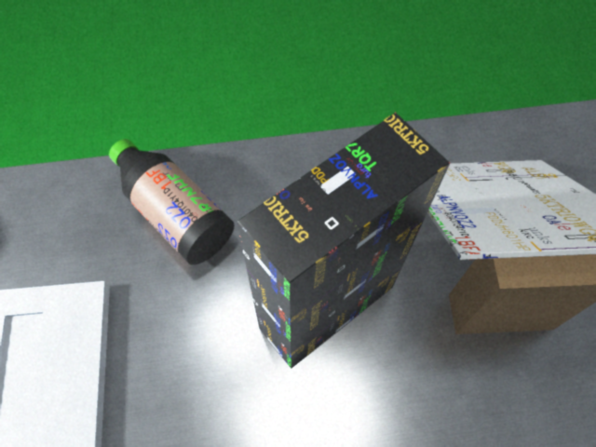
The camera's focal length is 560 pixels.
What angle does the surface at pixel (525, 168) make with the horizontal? ~41°
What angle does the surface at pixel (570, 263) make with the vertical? ~90°
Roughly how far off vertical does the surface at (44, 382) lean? ~90°
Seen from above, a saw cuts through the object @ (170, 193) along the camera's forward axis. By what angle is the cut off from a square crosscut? ~46°
